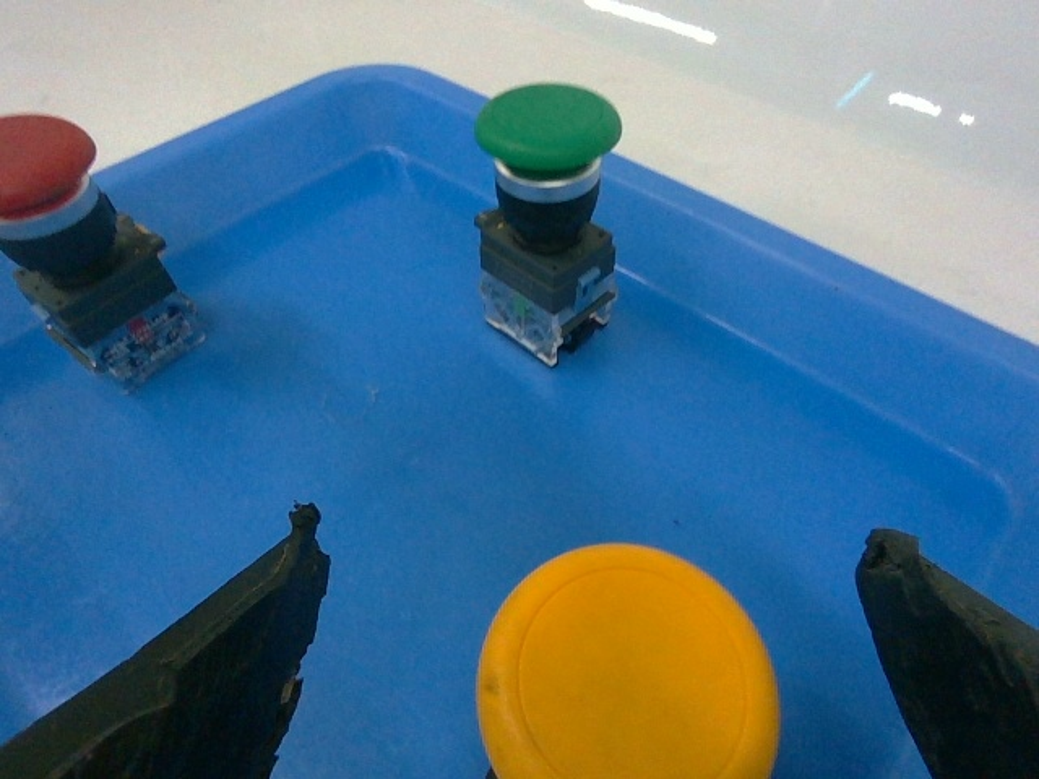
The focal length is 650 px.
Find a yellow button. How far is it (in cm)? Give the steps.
Location: (625, 666)
Endpoints: (481, 661), (768, 661)
Apparent span = 768 - 481 = 287 px
Real span ~ 3.7 cm
Depth = focal length * real span / apparent span = 650 * 3.7 / 287 = 8.4 cm
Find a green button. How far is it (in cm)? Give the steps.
Location: (543, 129)
Endpoints: (476, 135), (619, 121)
Apparent span = sqrt((619 - 476)**2 + (135 - 121)**2) = 144 px
Real span ~ 3.7 cm
Depth = focal length * real span / apparent span = 650 * 3.7 / 144 = 16.7 cm
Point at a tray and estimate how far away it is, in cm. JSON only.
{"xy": [773, 404], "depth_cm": 20.2}
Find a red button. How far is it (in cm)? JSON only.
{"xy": [49, 153], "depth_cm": 16.3}
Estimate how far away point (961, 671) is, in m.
0.078
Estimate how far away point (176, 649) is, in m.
0.071
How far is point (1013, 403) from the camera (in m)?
0.175
